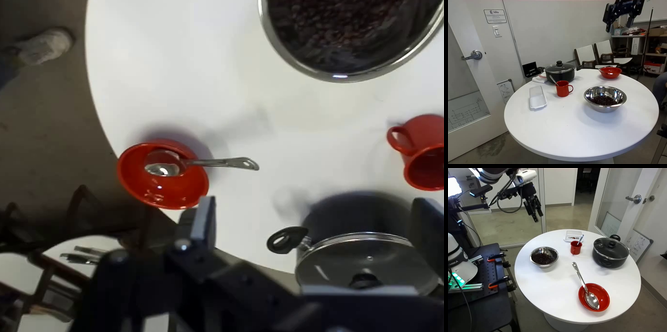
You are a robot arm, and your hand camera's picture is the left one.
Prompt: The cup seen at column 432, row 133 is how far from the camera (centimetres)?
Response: I'd estimate 45.9 cm.

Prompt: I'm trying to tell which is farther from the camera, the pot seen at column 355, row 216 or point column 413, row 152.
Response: The pot seen at column 355, row 216, by depth.

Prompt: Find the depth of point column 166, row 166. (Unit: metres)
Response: The depth is 0.631 m.

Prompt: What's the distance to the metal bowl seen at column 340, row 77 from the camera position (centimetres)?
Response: The metal bowl seen at column 340, row 77 sits about 43.1 cm away.

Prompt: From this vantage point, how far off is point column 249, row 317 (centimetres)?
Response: Somewhere near 8.4 cm.

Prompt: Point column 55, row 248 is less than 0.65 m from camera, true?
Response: Nope

